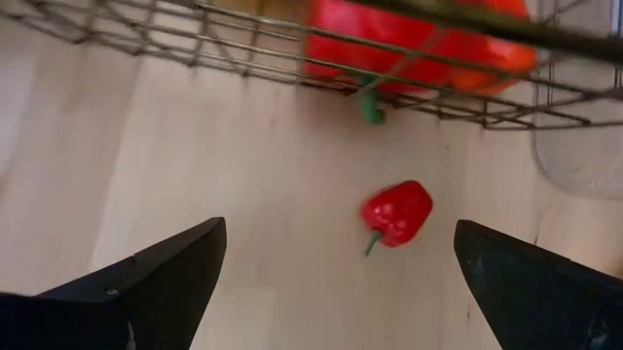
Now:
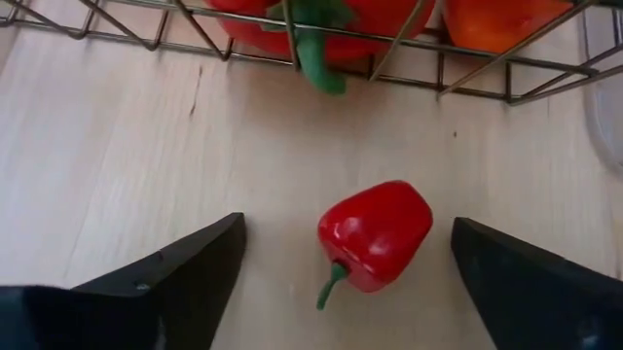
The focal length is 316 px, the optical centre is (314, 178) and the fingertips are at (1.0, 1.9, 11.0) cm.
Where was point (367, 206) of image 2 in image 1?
[396, 196]
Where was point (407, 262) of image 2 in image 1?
[417, 230]
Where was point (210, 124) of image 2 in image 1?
[285, 133]
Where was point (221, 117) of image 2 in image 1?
[293, 128]
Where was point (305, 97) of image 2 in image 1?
[350, 116]
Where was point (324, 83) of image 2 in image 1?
[373, 120]
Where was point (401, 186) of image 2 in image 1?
[415, 184]
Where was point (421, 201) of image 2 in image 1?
[426, 194]
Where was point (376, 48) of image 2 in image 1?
[404, 92]
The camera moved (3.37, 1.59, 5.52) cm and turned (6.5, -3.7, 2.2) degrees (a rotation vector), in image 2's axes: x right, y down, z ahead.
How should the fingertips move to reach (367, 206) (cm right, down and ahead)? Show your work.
Match in image 1: (396, 196)
Lens distortion: small
Corrected for the turn = (396, 196) rotated by (-6.5, 3.7, -2.2) degrees = (421, 229)
Shift in x = 421 - 367 = 54 px
Pixels from centre = 421 - 314 = 107 px
Depth = (focal length × move right - pixels from centre × move ahead) / shift = (316 × 3.37 - 107 × 5.52) / 54 = (1064.92 - 590.64) / 54 = 474.28 / 54 = 8.8 cm
Right of the camera = (x - centre x) × depth / focal length = (367 - 314) × 8.8 / 316 = 1.5 cm
Down from the camera = (y - centre y) × depth / focal length = (206 - 178) × 8.8 / 316 = 0.8 cm
From the fingertips = (right, down, depth) - fingertips = (1.5, 0.8, 8.8) - (1.0, 1.9, 11.0) = (0.5, -1.1, -2.2) cm
Is that point where the fingertips would close? no
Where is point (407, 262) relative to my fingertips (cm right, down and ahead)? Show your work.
Match in image 1: (417, 230)
Lens distortion: small
Corrected for the turn = (417, 230) rotated by (-6.5, 3.7, -2.2) degrees = (446, 265)
Shift in x = 446 - 407 = 39 px
Pixels from centre = 446 - 314 = 132 px
Depth = (focal length × move right - pixels from centre × move ahead) / shift = (316 × 3.37 - 132 × 5.52) / 39 = (1064.92 - 728.64) / 39 = 336.28 / 39 = 8.6 cm
Right of the camera = (x - centre x) × depth / focal length = (407 - 314) × 8.6 / 316 = 2.5 cm
Down from the camera = (y - centre y) × depth / focal length = (262 - 178) × 8.6 / 316 = 2.3 cm
From the fingertips = (right, down, depth) - fingertips = (2.5, 2.3, 8.6) - (1.0, 1.9, 11.0) = (1.5, 0.4, -2.4) cm
Is that point where the fingertips would close? yes
